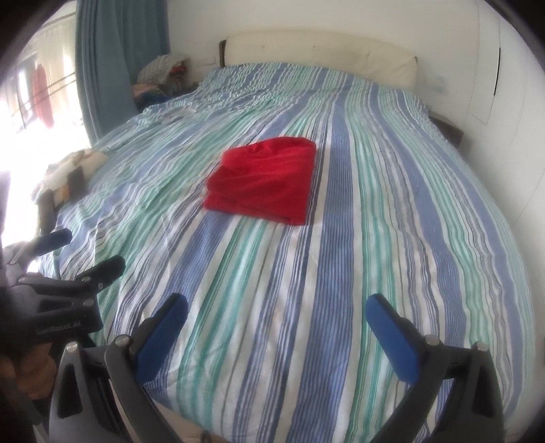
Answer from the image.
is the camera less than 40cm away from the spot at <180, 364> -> yes
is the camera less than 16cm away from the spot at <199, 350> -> no
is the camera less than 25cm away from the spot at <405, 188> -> no
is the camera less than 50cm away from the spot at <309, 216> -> yes
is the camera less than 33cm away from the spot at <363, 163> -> no
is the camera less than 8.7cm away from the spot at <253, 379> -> no
